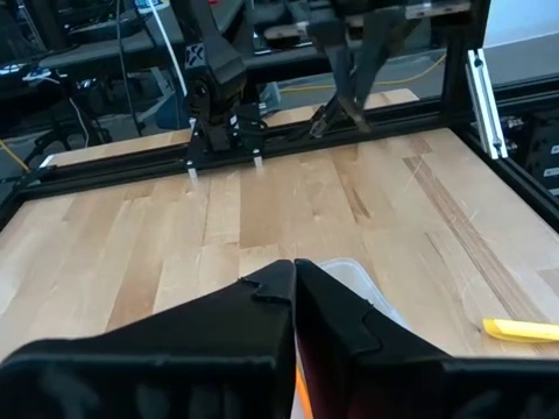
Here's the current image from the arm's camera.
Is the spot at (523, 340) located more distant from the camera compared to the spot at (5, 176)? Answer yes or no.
No.
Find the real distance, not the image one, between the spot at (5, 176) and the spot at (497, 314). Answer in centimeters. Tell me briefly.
Approximately 330.3 cm.
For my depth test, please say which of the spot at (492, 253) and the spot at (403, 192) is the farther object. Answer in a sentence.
My answer is the spot at (403, 192).
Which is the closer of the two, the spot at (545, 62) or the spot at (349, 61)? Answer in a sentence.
The nearer one is the spot at (349, 61).
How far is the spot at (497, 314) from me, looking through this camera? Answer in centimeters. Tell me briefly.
Roughly 33.6 cm from the viewpoint.
